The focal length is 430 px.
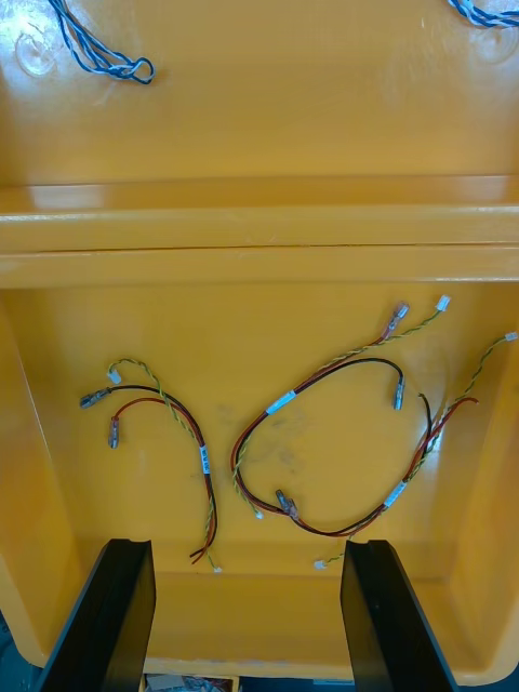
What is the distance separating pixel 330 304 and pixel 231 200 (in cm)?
9.3

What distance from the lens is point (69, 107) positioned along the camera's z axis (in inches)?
7.94

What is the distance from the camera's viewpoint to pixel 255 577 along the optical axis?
1.134ft

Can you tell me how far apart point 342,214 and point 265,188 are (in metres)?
0.050

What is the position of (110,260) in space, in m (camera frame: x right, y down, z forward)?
(-0.055, -0.034, 0.169)

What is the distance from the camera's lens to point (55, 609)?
12.37 inches

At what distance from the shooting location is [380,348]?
0.252 metres

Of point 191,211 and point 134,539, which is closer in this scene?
point 191,211

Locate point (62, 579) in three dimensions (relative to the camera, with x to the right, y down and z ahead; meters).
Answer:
(-0.144, 0.179, 0.323)

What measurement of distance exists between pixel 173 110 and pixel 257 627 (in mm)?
346

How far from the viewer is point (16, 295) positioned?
0.809 feet

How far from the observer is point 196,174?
0.213m

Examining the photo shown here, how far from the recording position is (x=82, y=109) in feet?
0.662

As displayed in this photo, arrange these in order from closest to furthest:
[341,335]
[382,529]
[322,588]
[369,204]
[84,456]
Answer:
[369,204] → [341,335] → [84,456] → [382,529] → [322,588]

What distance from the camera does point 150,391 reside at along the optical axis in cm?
27.1

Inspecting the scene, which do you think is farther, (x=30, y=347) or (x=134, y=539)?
(x=134, y=539)

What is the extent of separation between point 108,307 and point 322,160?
0.142 meters

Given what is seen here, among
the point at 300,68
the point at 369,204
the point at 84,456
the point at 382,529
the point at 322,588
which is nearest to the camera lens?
the point at 369,204

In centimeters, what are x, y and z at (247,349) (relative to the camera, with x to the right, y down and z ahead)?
(-0.2, 0.2, 25.6)

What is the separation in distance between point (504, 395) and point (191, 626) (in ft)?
0.906

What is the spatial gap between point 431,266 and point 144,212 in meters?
0.113

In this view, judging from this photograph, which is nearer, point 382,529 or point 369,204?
point 369,204

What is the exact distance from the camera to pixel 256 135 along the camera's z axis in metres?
0.204
